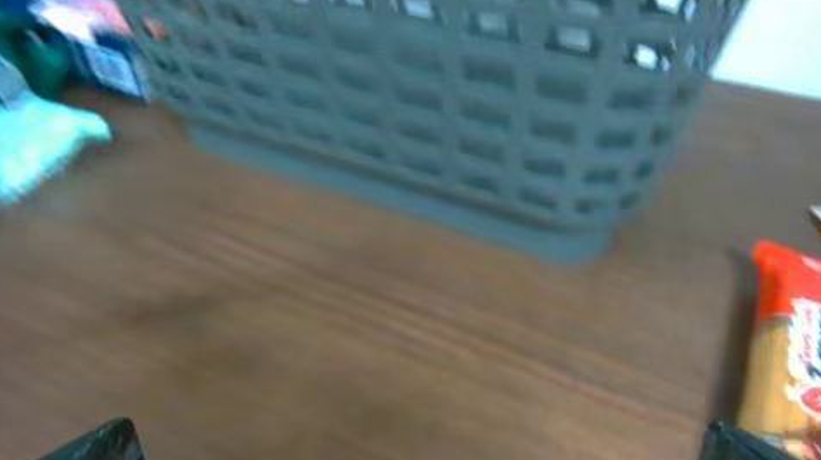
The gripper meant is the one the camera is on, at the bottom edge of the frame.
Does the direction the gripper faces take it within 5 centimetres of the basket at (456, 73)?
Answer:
Yep
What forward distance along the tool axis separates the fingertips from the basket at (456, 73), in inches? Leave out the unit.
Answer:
8.4
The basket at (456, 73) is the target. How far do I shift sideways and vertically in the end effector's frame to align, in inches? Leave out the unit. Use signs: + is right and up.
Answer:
(0.6, 1.3)
